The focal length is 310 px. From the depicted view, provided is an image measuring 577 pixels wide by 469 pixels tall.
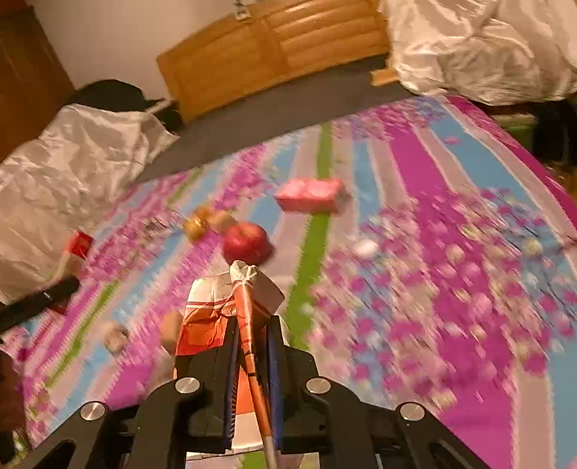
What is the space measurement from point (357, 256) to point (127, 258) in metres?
0.576

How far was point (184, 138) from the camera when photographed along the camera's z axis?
5.177ft

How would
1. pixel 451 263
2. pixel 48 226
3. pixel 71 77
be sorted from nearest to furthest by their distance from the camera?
pixel 451 263
pixel 48 226
pixel 71 77

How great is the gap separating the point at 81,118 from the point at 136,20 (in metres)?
0.800

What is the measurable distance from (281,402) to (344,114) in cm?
99.6

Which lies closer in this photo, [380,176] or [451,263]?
[451,263]

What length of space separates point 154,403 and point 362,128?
842 millimetres

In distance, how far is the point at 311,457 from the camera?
222mm

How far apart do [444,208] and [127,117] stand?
1715 millimetres

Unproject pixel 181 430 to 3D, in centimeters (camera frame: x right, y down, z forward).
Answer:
(-2.5, 4.8, 6.1)

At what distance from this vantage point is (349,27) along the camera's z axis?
4.704 ft

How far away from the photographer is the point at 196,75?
1747 mm

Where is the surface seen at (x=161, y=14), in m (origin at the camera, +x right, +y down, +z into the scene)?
(-0.779, -1.464, 1.511)

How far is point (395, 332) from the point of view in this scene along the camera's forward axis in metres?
0.305

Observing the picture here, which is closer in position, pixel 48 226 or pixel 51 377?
pixel 51 377

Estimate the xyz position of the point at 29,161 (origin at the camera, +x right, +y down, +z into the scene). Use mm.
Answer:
(-1374, -418, 1191)

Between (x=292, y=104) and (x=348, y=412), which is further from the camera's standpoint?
(x=292, y=104)

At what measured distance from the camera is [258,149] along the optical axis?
0.954m

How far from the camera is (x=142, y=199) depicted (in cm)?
104.4

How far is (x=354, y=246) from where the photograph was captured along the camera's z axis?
443 mm

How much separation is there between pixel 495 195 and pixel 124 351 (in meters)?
0.636

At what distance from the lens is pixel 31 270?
3.272ft

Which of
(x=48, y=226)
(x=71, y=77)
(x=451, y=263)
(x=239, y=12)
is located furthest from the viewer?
(x=71, y=77)
